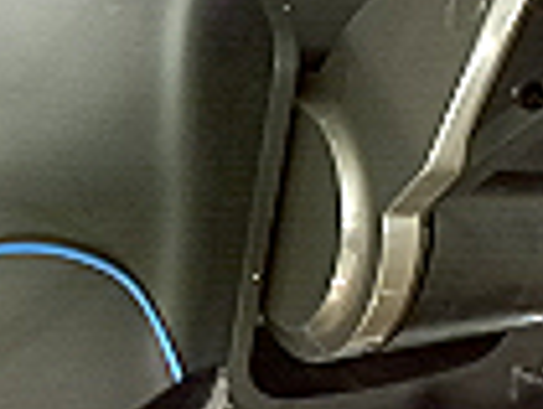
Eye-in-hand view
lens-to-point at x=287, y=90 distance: 197 mm
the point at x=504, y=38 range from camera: 139 mm
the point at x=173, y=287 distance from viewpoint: 241 mm
